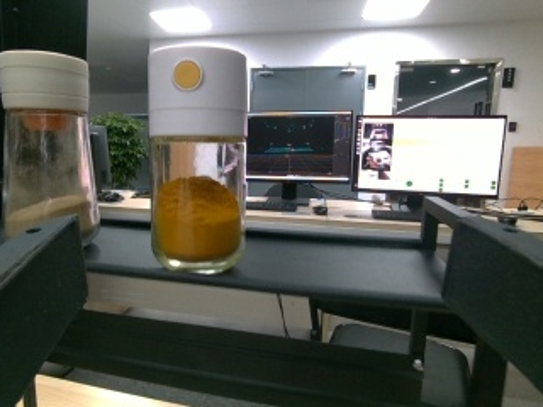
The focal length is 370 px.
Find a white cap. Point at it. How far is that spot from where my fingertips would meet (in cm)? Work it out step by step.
Where the fingertips would meet: pixel (260, 224), depth ≈ 11.2 cm
White cap: pixel (199, 105), depth ≈ 21.4 cm
Ahead = object depth - fingertip depth = 21.4 - 11.2 = 10.2 cm
Right of the fingertips ≈ -2.7 cm
Down from the fingertips ≈ -6.3 cm
Total distance = √(ahead² + right² + down²) = √(10.2² + (-2.7)² + (-6.3)²) = 12.3 cm
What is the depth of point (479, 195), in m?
1.600
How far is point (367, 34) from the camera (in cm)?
345.5
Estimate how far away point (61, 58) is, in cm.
27.6
